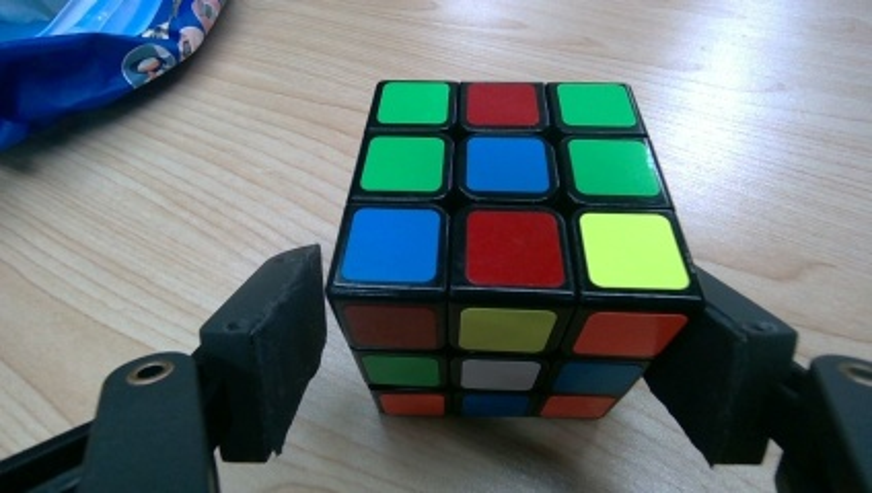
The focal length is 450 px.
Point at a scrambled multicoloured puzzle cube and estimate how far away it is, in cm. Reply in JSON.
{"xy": [513, 288], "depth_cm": 6.1}
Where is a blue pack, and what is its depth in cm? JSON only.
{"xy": [85, 48], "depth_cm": 16.5}
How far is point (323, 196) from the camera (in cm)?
15.6
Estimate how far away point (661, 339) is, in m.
0.067
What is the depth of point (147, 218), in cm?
15.2
